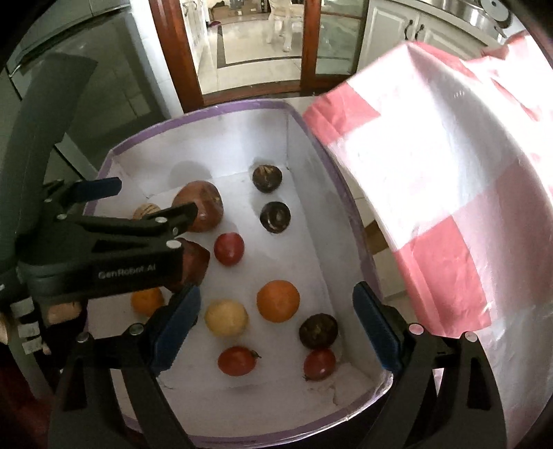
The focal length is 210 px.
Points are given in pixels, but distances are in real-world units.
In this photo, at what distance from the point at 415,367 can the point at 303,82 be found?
1507 millimetres

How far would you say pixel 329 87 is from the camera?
1.19 m

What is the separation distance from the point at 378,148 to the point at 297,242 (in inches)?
7.50

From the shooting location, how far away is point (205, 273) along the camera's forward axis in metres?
0.24

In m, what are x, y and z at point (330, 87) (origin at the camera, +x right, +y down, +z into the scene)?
(0.354, -0.965, 1.181)

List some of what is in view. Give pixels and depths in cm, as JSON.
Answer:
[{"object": "pink-and-white checked cloth", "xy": [432, 207], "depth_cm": 7.5}, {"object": "yellow fruit", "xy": [226, 317], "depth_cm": 19.8}]

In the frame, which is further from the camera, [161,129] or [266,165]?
[266,165]

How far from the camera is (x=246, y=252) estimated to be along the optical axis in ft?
0.86

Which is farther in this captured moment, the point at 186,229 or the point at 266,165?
the point at 266,165

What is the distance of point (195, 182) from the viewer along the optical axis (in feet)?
0.80

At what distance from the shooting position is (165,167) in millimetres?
266

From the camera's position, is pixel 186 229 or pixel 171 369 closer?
pixel 186 229

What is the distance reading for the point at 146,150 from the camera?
22.8cm

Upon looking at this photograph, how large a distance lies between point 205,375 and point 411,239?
0.25 metres

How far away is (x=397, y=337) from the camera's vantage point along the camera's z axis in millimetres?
66

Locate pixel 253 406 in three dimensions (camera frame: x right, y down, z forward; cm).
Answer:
(-2.6, 18.6, 16.5)

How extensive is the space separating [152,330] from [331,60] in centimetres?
154.6

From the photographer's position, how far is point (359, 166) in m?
0.09
